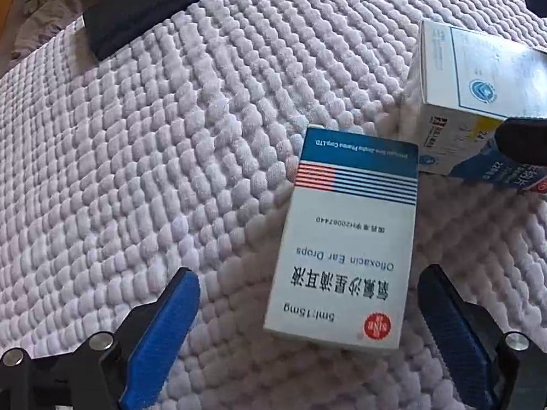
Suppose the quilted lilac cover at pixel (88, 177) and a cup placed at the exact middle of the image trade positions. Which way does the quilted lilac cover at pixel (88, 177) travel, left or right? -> right
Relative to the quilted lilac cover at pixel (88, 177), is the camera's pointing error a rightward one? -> yes
